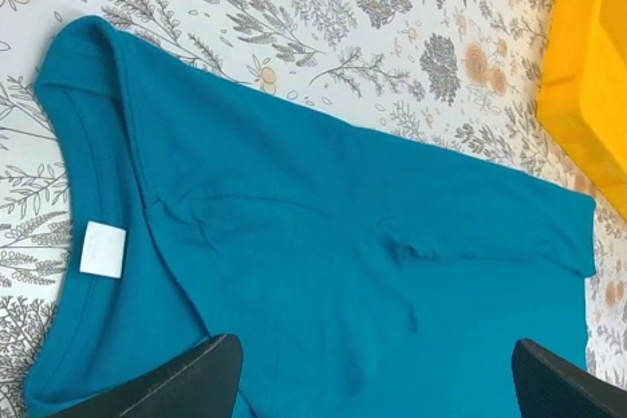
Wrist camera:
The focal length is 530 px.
If a person nudged the neck tag at (x=101, y=249) into line with the gripper, toward which side of the image would they nudge it?
right

which way from the gripper is the collar at (x=67, y=117) in the image, left or right?
left

To land on the collar at (x=67, y=117), should the neck tag at (x=101, y=249) move up or down on screen?
up

